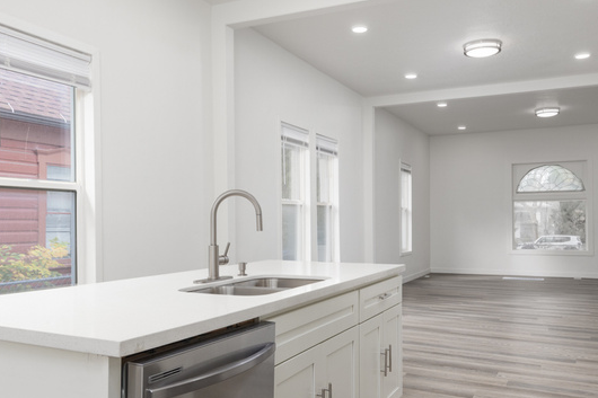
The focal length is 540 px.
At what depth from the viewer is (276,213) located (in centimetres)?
553

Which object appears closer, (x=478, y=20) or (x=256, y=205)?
(x=256, y=205)

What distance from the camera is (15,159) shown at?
2.98 meters

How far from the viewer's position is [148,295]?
1.91 meters

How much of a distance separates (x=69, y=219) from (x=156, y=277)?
1.13m

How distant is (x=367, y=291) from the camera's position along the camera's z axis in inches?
105

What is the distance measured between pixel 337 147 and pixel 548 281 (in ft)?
17.3

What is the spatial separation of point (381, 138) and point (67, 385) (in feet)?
24.6

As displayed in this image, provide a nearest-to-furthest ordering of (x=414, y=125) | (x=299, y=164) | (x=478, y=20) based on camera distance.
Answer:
(x=478, y=20)
(x=299, y=164)
(x=414, y=125)

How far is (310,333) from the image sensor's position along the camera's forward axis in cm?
204

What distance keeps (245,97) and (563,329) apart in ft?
12.8

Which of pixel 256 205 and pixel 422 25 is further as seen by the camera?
pixel 422 25

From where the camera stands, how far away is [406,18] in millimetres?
4888

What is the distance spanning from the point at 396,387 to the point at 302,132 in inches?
141

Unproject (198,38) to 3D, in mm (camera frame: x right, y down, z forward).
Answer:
(-809, -1277, 4394)

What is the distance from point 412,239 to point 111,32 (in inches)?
291

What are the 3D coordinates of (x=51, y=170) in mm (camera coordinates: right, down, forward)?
(-1455, -161, 3191)

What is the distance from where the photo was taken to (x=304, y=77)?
6177mm

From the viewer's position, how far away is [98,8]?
3473mm

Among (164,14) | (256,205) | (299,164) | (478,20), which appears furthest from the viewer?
(299,164)

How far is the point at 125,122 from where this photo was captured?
362 cm

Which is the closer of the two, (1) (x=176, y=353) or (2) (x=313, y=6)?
(1) (x=176, y=353)

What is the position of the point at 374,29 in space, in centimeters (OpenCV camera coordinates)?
(71, -159, 518)
